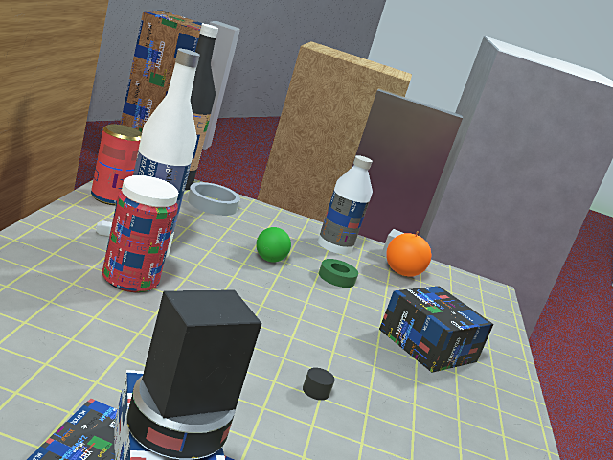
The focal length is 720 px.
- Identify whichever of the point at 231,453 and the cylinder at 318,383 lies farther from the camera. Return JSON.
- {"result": "cylinder at 318,383"}
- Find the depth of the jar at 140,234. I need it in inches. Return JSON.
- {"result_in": 35.8}
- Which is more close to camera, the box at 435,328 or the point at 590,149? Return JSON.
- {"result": "box at 435,328"}
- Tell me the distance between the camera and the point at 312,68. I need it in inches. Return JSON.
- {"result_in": 102.9}
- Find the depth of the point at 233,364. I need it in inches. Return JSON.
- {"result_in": 22.1}
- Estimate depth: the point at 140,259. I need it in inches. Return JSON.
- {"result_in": 36.4}
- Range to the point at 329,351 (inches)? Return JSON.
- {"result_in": 37.7}
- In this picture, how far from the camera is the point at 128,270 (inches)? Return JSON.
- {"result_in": 36.6}
